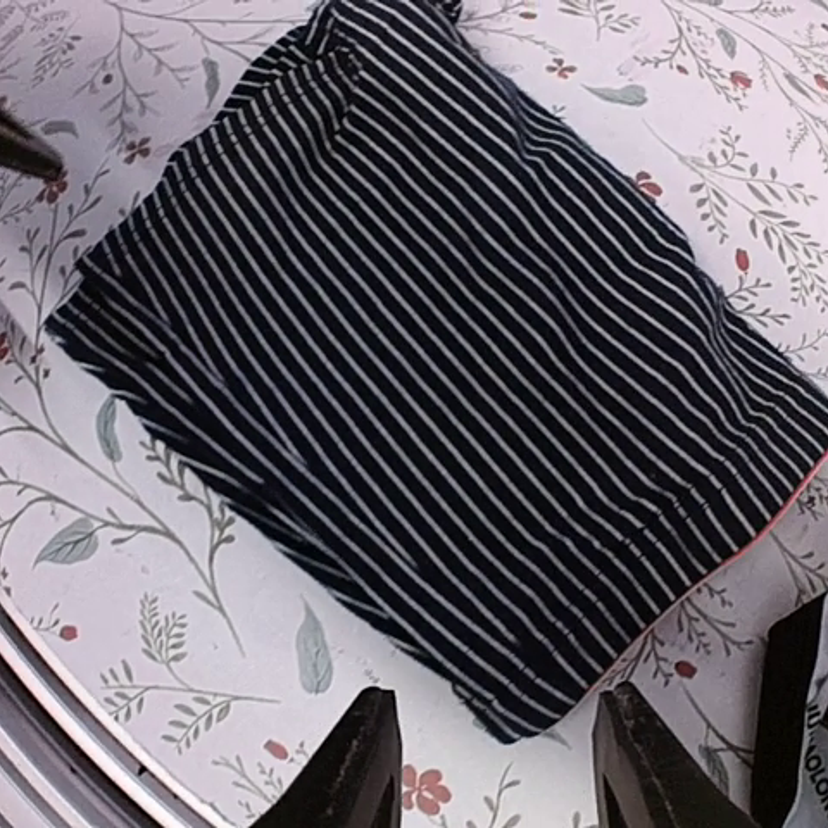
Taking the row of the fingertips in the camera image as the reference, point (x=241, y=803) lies below it.
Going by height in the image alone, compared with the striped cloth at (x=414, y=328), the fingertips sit lower.
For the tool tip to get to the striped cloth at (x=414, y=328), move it 2.5 cm to the left, 3.1 cm up and 11.8 cm forward.
